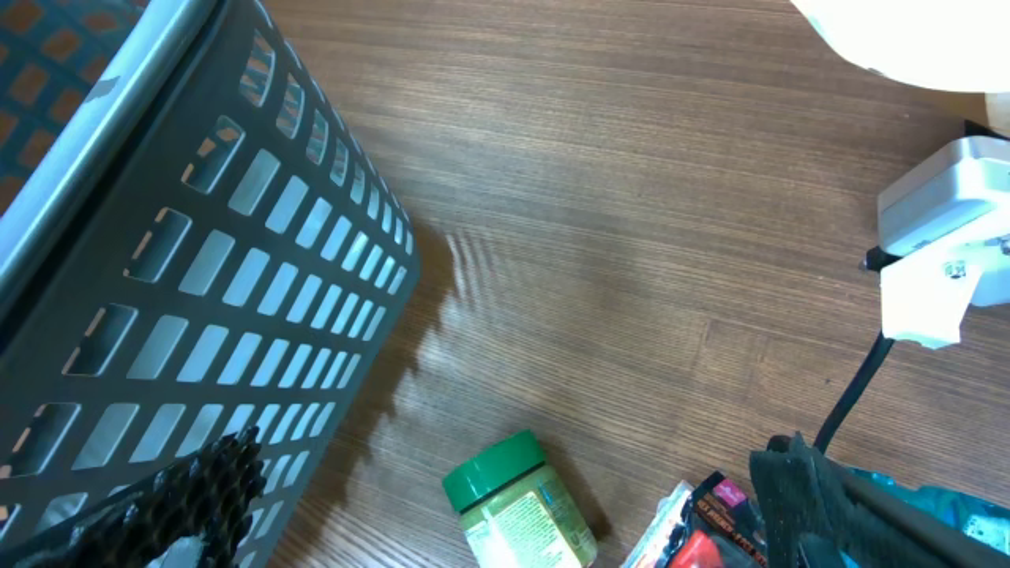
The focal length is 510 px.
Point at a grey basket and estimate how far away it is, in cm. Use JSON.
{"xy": [209, 286], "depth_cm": 19.9}
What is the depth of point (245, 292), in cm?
22.0
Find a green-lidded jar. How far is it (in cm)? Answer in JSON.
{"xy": [527, 530], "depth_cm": 28.0}
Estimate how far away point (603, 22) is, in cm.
42.9
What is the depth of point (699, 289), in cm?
35.6
